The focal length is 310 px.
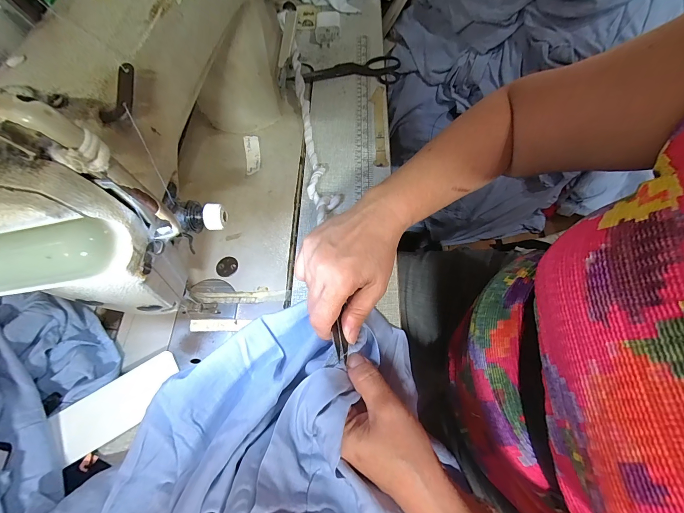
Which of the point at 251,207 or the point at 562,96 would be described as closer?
the point at 562,96

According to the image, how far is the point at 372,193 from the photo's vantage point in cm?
28.5

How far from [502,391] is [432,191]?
0.205 meters

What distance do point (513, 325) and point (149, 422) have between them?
0.334 meters

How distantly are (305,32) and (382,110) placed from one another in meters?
0.240

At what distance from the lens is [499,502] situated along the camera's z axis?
364 mm

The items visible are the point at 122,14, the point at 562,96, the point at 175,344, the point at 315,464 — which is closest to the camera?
the point at 122,14

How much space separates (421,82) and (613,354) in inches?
19.88

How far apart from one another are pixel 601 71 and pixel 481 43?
0.304 metres

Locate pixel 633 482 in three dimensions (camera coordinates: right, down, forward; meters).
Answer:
(0.168, 0.130, 0.178)

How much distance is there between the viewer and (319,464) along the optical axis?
226mm

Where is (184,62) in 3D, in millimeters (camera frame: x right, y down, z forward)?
(-112, -139, 221)

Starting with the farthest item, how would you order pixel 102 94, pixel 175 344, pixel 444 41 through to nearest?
pixel 444 41
pixel 175 344
pixel 102 94

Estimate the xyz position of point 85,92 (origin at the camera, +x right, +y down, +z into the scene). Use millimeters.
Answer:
(-132, -84, 158)

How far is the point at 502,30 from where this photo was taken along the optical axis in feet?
1.489

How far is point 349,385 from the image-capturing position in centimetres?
23.6

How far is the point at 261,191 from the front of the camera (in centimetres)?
39.2

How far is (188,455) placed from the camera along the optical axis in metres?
0.246

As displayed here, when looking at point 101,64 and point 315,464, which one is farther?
point 315,464

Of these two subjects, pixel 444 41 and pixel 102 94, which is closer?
pixel 102 94

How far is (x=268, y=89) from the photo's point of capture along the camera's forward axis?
1.341ft

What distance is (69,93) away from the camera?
0.154 metres

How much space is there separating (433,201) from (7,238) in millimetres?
276
